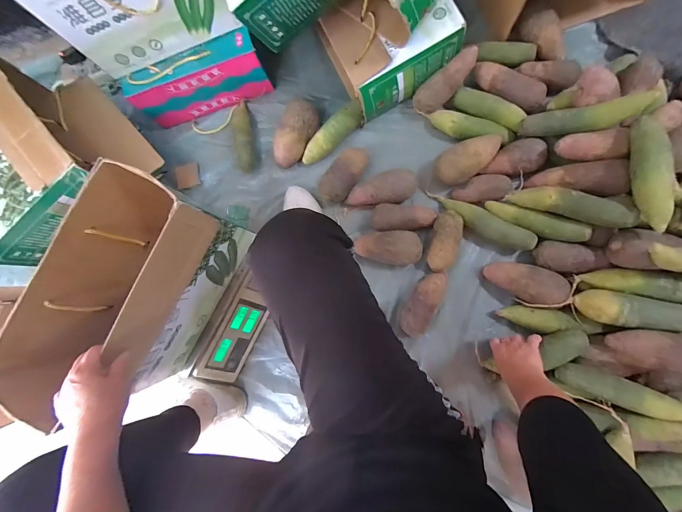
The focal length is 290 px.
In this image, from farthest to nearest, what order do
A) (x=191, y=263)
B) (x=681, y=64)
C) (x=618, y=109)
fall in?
(x=681, y=64) > (x=618, y=109) > (x=191, y=263)

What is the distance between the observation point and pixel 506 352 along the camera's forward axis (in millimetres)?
558

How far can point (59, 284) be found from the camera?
0.442 metres

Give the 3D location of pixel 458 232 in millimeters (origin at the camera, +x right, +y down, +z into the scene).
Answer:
(265, -54, 658)

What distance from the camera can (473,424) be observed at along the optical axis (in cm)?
66.5

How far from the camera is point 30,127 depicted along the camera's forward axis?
551mm

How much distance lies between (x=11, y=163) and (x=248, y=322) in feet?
1.800

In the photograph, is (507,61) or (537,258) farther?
(507,61)

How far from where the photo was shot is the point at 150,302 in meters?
0.425

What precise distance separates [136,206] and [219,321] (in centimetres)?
29.6

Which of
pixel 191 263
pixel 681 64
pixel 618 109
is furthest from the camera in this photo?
pixel 681 64

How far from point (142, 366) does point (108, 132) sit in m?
0.592

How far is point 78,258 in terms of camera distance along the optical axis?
45.0 centimetres

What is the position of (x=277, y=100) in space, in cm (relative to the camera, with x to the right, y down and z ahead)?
(-17.8, -43.5, 81.5)

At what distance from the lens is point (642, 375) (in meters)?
0.594

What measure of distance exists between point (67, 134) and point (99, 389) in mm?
680

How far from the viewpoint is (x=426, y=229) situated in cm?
71.2

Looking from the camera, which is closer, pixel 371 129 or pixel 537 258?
pixel 537 258

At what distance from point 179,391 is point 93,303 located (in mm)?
285

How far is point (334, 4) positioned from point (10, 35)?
97.6cm

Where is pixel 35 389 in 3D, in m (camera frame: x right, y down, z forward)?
(-0.500, 0.218, 0.477)

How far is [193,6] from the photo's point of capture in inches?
24.08

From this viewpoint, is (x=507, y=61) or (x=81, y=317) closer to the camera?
(x=81, y=317)
